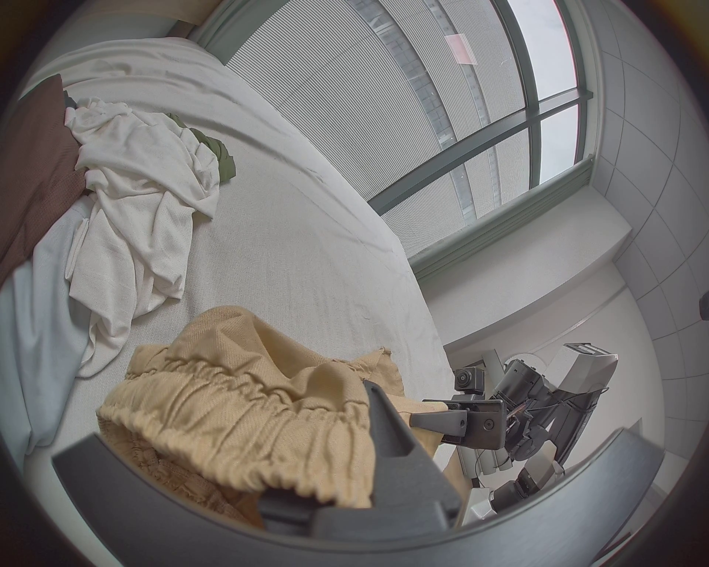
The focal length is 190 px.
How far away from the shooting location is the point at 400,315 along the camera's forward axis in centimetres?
64.0

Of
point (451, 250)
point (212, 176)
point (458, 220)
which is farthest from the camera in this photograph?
point (451, 250)

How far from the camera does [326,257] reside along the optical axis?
16.56 inches

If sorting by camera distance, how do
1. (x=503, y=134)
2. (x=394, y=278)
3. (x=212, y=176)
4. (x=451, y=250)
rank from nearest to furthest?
(x=212, y=176)
(x=394, y=278)
(x=503, y=134)
(x=451, y=250)

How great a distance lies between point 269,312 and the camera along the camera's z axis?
0.234m

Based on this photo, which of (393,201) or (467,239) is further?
(467,239)

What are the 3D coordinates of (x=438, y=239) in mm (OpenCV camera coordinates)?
(833, -447, 1786)

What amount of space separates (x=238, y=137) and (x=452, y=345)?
7.587ft

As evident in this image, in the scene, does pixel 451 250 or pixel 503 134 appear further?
pixel 451 250

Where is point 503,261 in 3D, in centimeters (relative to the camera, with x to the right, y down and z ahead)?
(157.2, -23.7, 170.2)

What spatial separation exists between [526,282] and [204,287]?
7.588ft

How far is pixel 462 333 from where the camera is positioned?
1.766 meters

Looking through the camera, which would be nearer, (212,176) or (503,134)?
(212,176)

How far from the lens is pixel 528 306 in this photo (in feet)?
4.920

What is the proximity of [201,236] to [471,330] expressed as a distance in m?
2.126

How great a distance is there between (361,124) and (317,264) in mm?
1110

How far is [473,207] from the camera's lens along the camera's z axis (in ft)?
5.008

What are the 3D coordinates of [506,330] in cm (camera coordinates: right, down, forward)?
(185.4, 57.5, 192.3)

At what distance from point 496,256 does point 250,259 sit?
2264 mm

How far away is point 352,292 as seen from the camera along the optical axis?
1.447ft

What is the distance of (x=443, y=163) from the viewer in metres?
1.165

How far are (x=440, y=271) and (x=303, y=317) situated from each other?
2.025 metres

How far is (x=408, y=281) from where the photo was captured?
1062mm
